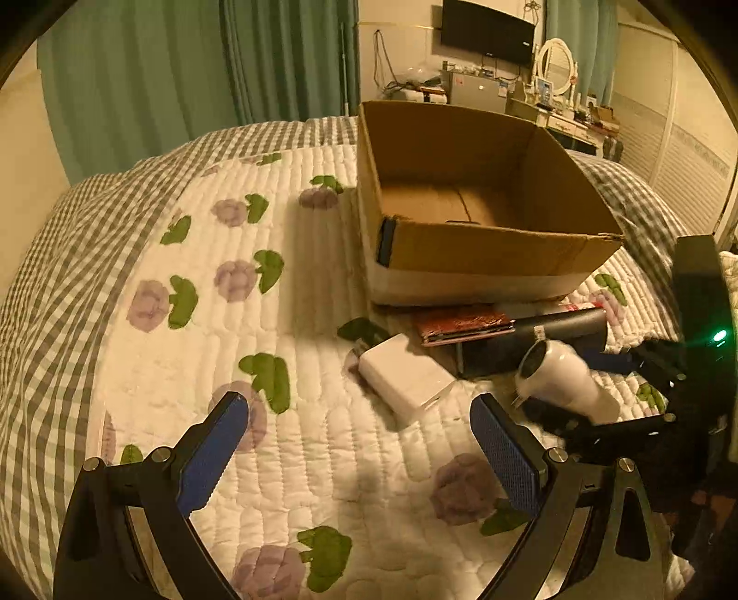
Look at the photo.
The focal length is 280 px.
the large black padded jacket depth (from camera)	not in frame
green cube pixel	not visible
